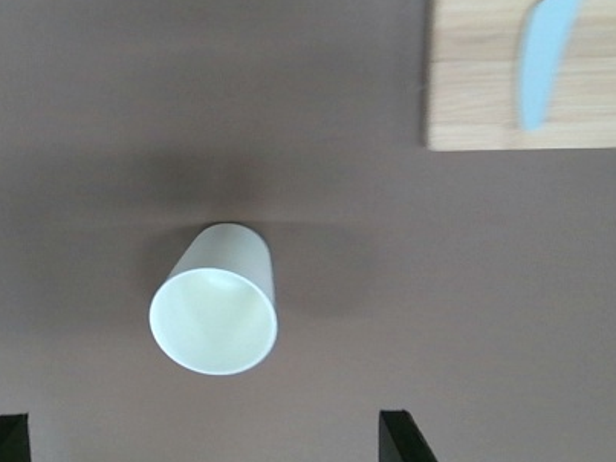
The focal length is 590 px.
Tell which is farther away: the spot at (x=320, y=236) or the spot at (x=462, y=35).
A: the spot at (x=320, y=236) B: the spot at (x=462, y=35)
A: the spot at (x=320, y=236)
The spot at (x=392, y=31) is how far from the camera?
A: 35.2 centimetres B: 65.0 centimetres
A: 35.2 centimetres
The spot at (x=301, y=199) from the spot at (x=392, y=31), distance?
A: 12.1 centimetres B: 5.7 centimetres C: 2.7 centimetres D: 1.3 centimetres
A: 12.1 centimetres
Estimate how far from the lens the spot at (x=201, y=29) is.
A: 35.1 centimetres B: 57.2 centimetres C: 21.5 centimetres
A: 35.1 centimetres
